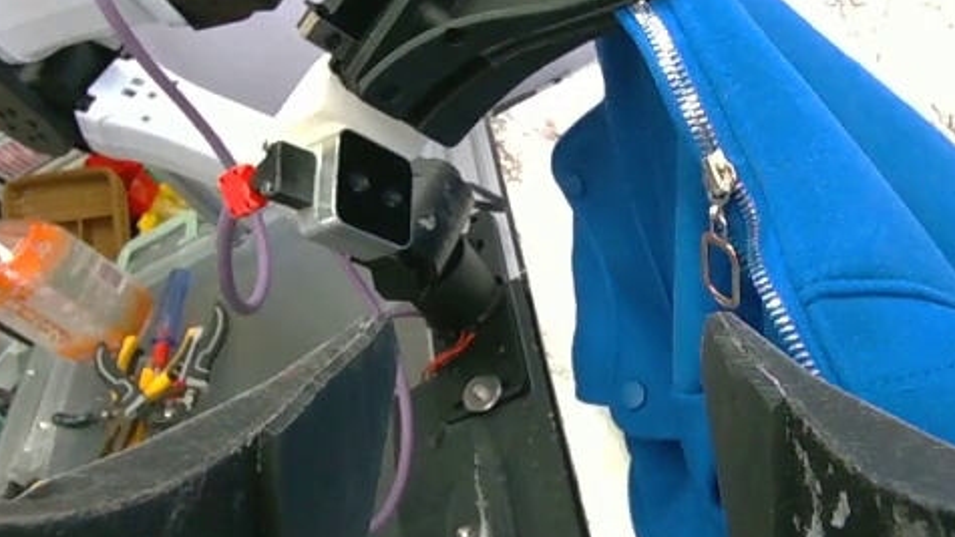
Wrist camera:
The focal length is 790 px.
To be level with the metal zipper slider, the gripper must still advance 65 mm.
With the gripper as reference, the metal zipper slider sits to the right.
